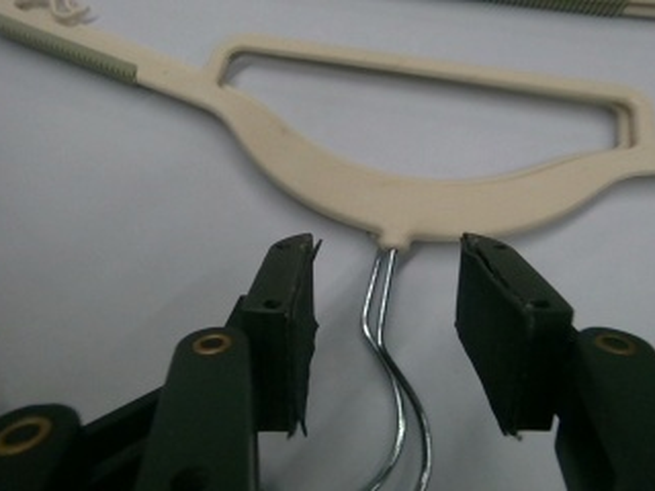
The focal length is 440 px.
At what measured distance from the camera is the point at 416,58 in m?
0.167

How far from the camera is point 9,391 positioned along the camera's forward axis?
12.4cm

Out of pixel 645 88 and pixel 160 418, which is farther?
pixel 645 88

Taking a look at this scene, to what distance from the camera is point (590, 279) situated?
13.0 cm

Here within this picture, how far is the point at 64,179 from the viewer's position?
0.502 ft

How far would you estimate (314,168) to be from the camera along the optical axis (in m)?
0.148

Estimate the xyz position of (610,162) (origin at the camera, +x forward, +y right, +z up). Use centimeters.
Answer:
(14.2, 9.3, 2.7)

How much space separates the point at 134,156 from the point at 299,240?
9.1 cm

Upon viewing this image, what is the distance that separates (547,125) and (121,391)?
161 mm

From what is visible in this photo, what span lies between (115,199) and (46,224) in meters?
0.023

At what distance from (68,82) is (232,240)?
0.097m

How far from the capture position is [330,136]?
15.6 cm

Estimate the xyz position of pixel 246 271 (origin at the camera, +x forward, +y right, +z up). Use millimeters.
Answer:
(136, -25, -8)

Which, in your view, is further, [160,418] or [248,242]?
[248,242]

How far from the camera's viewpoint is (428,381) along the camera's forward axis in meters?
0.120

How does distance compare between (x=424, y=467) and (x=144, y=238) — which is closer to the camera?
(x=424, y=467)

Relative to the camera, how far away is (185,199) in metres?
0.147

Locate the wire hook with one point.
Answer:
(381,307)
